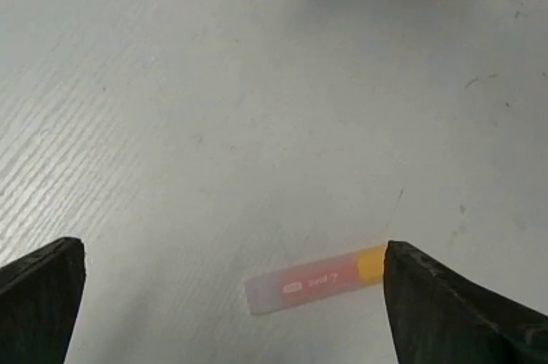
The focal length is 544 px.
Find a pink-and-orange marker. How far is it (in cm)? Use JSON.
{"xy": [318, 279], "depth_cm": 34.9}
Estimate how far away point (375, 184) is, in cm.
38.6
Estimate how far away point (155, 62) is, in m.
0.354
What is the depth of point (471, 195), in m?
0.408
